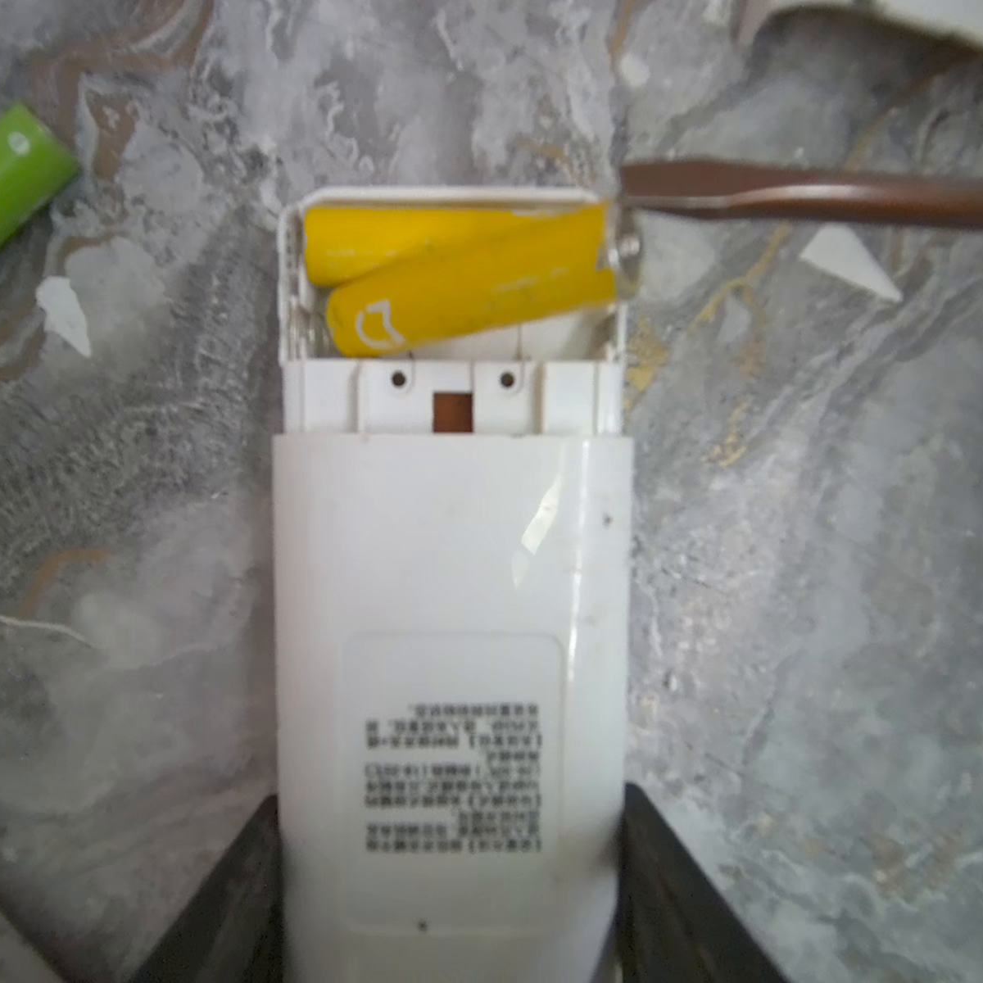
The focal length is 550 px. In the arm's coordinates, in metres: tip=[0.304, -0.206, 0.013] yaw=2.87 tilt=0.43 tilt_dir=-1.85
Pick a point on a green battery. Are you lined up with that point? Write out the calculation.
Green battery: at (14, 169)
Going straight down, the gripper lands at: (442, 826)
Offset right in the image: about -0.063 m
Offset up in the image: about 0.099 m
Image right, in the arm's axes = (cos(yaw), sin(yaw)) = (cos(2.87), sin(2.87)) = (-0.963, 0.268)
Image up, in the arm's axes = (-sin(yaw), cos(yaw)) = (-0.268, -0.963)
Move = offset right * image right + offset up * image up = -0.063 * (-0.963, 0.268) + 0.099 * (-0.268, -0.963) = (0.034, -0.112) m
New position = tip + move = (0.304, -0.206) + (0.034, -0.112) = (0.338, -0.318) m
Distance to move = sqrt(0.034^2 + (-0.112)^2) = 0.117 m
Lined up (within 0.02 m)? 0.117 >= 0.02, so no
